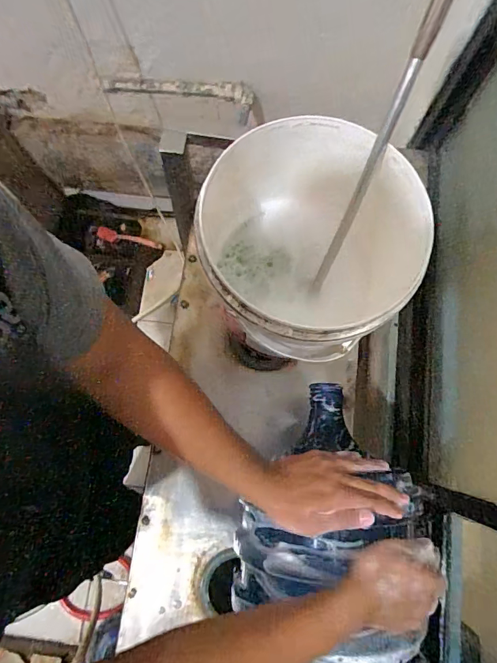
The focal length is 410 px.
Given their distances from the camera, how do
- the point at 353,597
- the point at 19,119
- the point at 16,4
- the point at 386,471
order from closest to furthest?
the point at 353,597 < the point at 386,471 < the point at 16,4 < the point at 19,119

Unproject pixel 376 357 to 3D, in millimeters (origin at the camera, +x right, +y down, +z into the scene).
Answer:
(252, 52, 806)

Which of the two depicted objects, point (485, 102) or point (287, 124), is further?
point (485, 102)

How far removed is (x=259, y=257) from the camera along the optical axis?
2.441 ft

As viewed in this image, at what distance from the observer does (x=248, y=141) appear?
0.566 meters

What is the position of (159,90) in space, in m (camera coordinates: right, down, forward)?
(-0.222, -0.604, 1.028)

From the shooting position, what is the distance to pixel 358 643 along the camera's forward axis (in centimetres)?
44.9

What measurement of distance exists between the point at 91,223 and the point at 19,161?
1.110ft

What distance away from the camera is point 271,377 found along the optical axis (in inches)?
30.95

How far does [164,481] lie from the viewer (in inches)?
29.08

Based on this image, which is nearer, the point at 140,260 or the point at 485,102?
the point at 485,102

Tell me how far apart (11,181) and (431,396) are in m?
1.473

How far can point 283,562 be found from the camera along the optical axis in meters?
0.488

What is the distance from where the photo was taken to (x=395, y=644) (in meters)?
0.460

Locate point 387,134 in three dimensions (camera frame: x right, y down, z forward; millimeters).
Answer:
(187, -264, 551)

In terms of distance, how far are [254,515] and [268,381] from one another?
28.1 centimetres

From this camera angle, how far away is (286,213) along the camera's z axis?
2.452 feet

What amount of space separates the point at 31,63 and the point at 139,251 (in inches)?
26.27

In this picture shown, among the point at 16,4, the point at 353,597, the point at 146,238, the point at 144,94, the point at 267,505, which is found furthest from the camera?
the point at 146,238

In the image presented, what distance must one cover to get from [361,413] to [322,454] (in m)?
0.316

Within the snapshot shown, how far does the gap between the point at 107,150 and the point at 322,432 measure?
1.103 meters

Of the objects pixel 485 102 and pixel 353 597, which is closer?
pixel 353 597

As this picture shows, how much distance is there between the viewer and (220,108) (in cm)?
106.7
